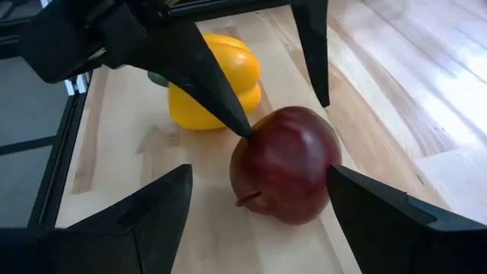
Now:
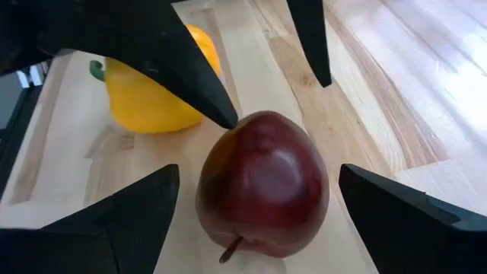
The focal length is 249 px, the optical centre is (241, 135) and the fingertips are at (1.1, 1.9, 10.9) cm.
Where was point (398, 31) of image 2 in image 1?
[400, 43]
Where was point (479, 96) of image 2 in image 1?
[477, 97]
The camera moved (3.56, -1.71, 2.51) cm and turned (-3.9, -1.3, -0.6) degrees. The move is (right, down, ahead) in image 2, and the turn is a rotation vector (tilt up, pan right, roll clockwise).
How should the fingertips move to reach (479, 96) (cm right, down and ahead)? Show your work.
Match in image 1: (477, 97)
Lens distortion: small
Without the rotation = (477, 97) rotated by (3.9, 1.3, 0.6) degrees = (492, 81)
Disparity in y = 81 - 96 = -15 px
Pixels from centre = 81 - 135 = -54 px
Depth = (focal length * move down - pixels from centre * move ahead) / disparity = (249 * (-1.71) - (-54) * 2.51) / (-15) = (-425.79 - (-135.54)) / (-15) = -290.25 / (-15) = 19.4 cm
Right of the camera ≈ 18.8 cm
Down from the camera ≈ -3.1 cm
From the fingertips = (right, down, depth) - fingertips = (18.8, -3.1, 19.4) - (1.1, 1.9, 10.9) = (17.7, -5.0, 8.5) cm
If I closed now, would that point be between the fingertips? no
